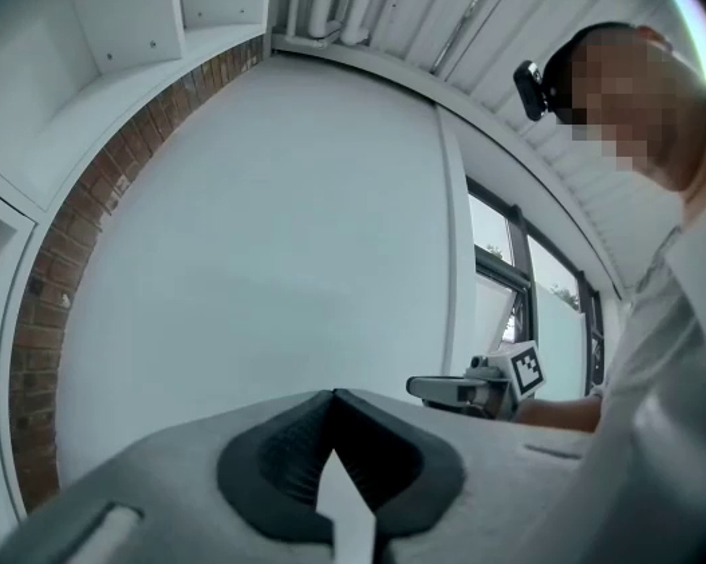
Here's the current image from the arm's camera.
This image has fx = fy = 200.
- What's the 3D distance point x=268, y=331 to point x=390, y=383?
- approx 32.0 centimetres
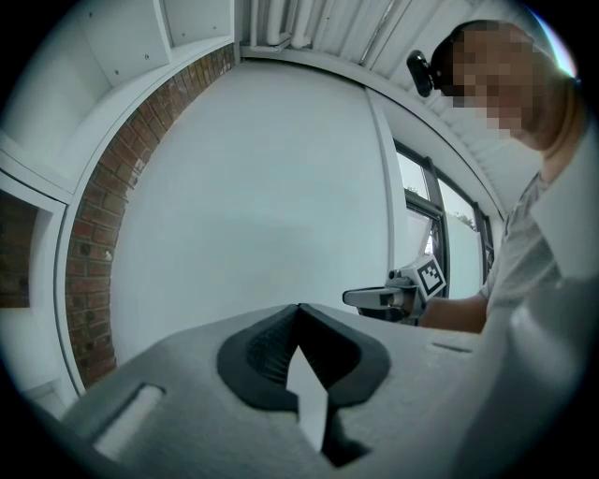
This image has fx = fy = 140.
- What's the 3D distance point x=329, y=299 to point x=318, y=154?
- approx 54.2 centimetres
